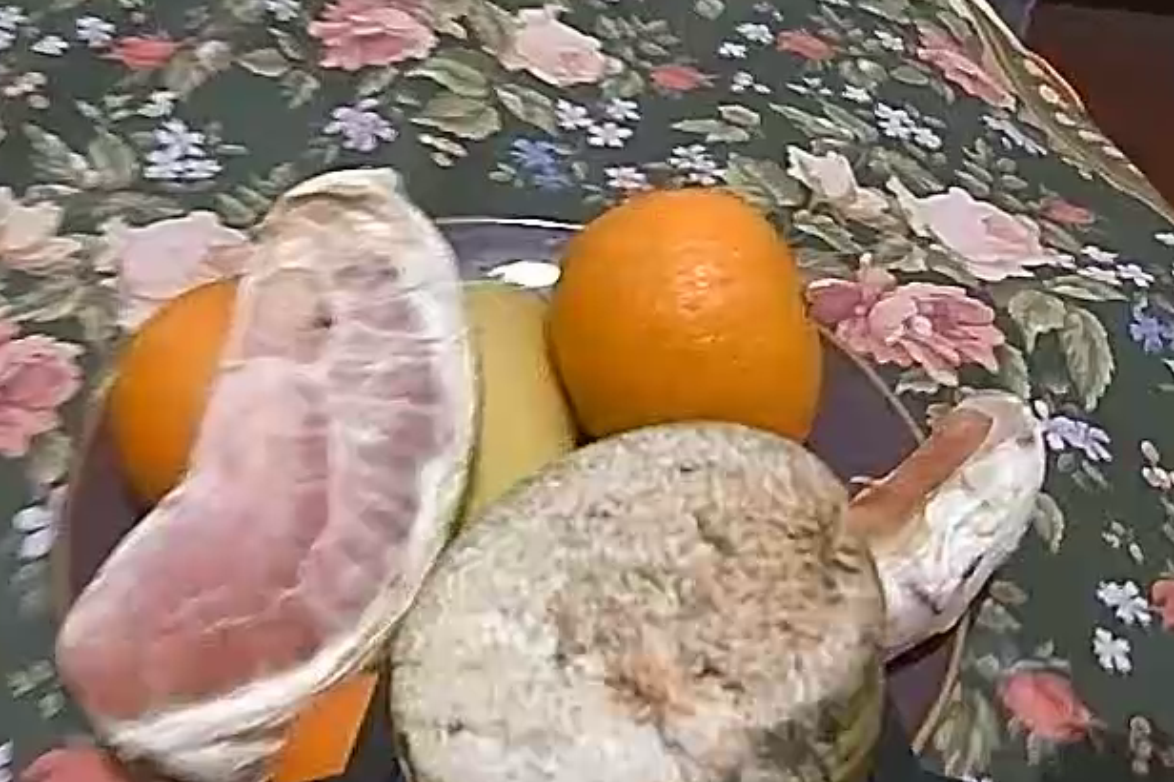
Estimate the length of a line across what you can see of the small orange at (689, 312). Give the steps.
Real span ~ 5.4 cm
Opposite edges: (549, 310), (809, 315)
Apparent span = sqrt((809 - 549)**2 + (315 - 310)**2) = 260 px
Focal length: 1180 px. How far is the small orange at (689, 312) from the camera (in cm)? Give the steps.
Depth = focal length * real span / apparent span = 1180 * 5.4 / 260 = 24.5 cm
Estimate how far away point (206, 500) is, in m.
0.187
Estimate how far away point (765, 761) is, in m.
0.081
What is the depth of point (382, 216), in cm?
21.5
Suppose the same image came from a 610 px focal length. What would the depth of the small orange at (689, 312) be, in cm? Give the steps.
Depth = focal length * real span / apparent span = 610 * 5.4 / 260 = 12.7 cm
